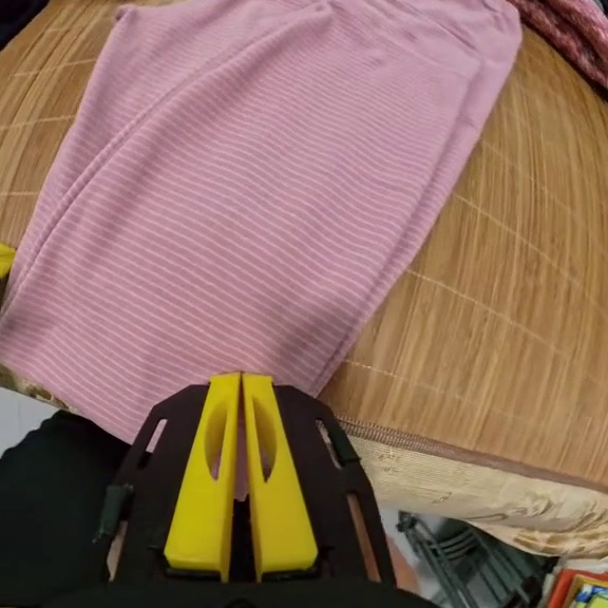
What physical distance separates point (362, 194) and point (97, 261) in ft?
0.49

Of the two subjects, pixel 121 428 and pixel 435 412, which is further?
pixel 435 412

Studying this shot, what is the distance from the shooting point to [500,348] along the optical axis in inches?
7.28

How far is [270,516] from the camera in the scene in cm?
5.6

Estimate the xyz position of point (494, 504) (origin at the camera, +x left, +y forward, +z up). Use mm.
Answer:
(-172, 183, -150)

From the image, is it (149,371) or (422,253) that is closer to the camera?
(149,371)

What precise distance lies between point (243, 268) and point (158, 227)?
5.2 cm

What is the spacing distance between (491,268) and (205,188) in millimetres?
185

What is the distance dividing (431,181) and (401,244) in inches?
1.82

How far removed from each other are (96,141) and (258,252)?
127mm

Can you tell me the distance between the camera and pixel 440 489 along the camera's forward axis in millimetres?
175

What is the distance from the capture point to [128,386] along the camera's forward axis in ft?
0.46

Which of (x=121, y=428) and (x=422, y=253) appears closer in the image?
(x=121, y=428)

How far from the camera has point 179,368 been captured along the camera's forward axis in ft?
0.48

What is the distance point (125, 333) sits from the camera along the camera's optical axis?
0.468 ft

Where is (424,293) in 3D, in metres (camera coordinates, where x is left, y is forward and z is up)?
(-0.074, 0.177, 0.009)

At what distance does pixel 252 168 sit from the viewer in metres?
0.15

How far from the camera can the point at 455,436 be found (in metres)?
0.18

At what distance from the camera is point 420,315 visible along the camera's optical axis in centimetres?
17.6

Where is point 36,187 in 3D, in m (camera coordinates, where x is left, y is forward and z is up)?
(0.175, 0.147, 0.098)

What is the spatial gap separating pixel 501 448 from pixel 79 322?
30.4 centimetres
